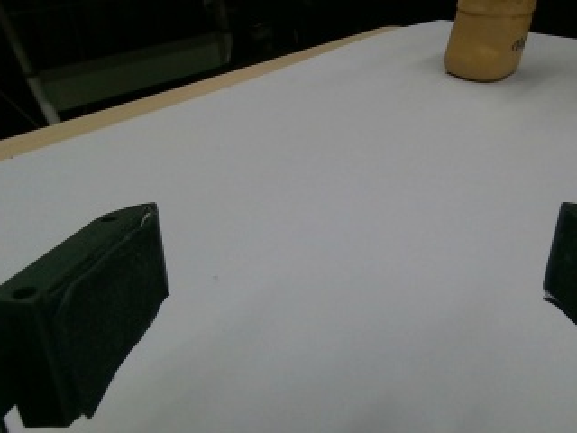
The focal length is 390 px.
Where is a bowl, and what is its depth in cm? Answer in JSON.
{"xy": [489, 42], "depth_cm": 36.5}
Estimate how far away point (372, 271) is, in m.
0.193
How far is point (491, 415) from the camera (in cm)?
13.6
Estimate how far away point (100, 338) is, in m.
0.067
